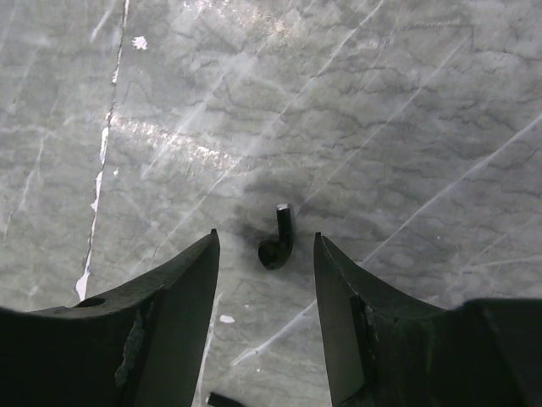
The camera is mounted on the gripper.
the black earbud fingertip range (centimetres): 1
